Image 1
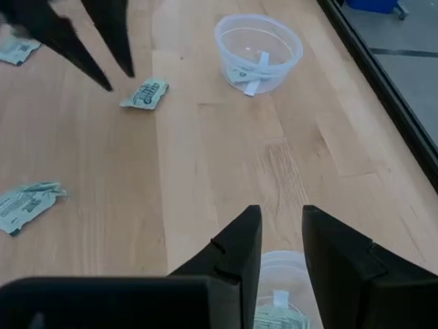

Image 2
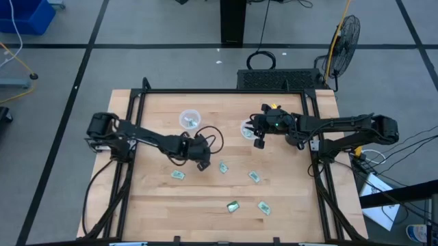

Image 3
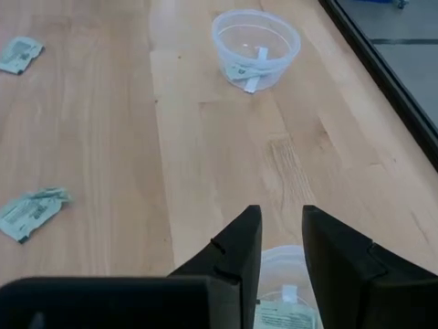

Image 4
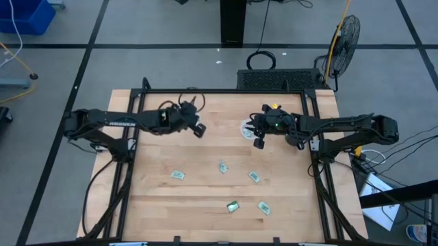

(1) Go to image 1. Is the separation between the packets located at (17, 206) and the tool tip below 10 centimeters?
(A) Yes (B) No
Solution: (B) No
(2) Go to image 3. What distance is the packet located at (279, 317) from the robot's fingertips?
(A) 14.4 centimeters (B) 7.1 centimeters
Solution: (A) 14.4 centimeters
